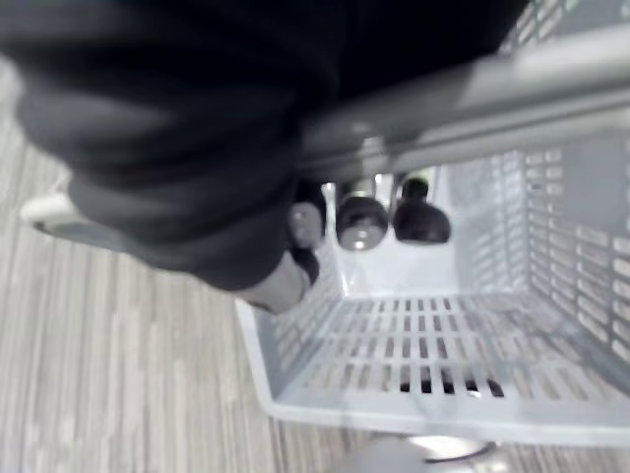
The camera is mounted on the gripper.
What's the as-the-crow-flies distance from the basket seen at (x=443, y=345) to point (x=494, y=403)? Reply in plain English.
The actual distance between the basket seen at (x=443, y=345) and point (x=494, y=403) is close to 7.9 cm.
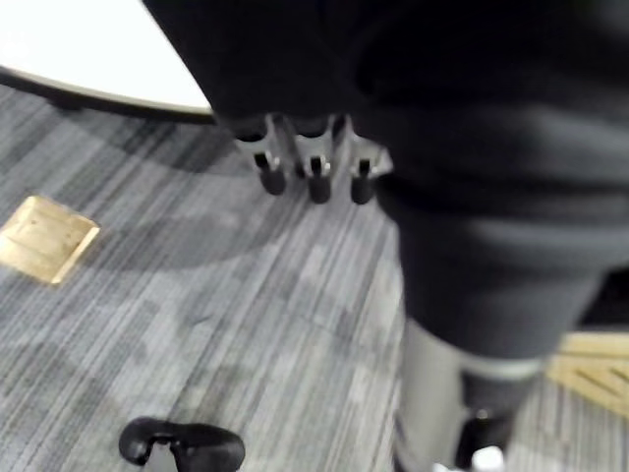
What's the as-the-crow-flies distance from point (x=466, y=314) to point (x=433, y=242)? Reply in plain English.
The actual distance between point (x=466, y=314) and point (x=433, y=242) is close to 2.0 cm.
